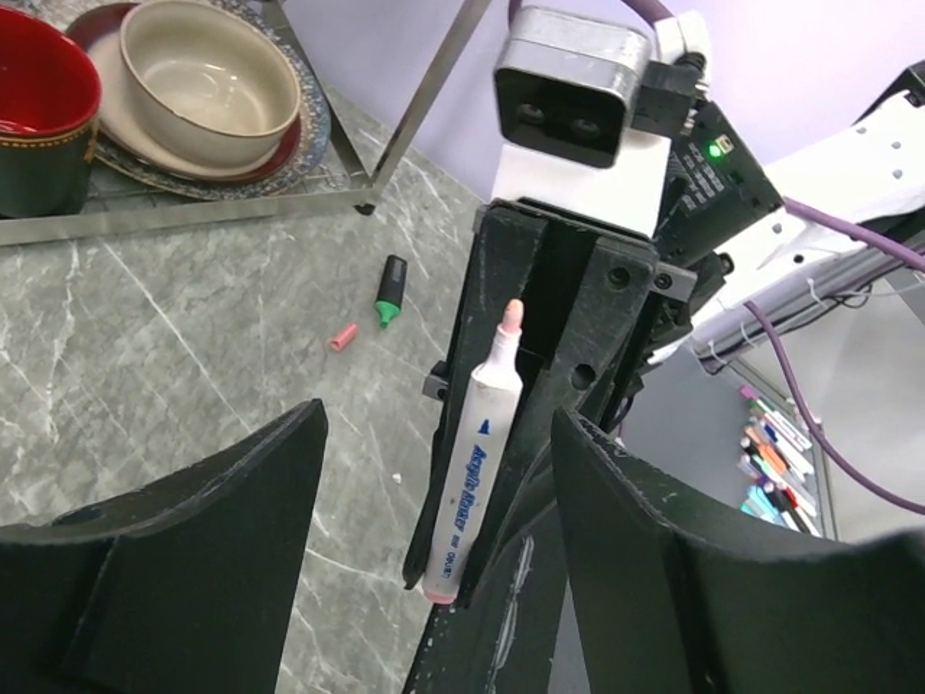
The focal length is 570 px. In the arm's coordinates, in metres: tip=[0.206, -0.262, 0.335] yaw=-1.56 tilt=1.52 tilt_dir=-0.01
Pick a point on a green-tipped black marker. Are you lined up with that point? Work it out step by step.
Green-tipped black marker: at (390, 295)
Where the gripper would land, going straight down: (215, 622)
Error right in the image ≈ 0.087 m
Error up in the image ≈ 0.315 m
Image right, in the arm's axes = (cos(yaw), sin(yaw)) = (cos(-1.56), sin(-1.56)) = (0.011, -1.000)
Image up, in the arm's axes = (-sin(yaw), cos(yaw)) = (1.000, 0.011)
Move = error right * image right + error up * image up = 0.087 * (0.011, -1.000) + 0.315 * (1.000, 0.011) = (0.316, -0.084) m
New position = tip + move = (0.206, -0.262) + (0.316, -0.084) = (0.522, -0.346) m
Length of the move = sqrt(0.316^2 + (-0.084)^2) = 0.327 m
Lined up (within 0.02 m)? 0.327 >= 0.02, so no
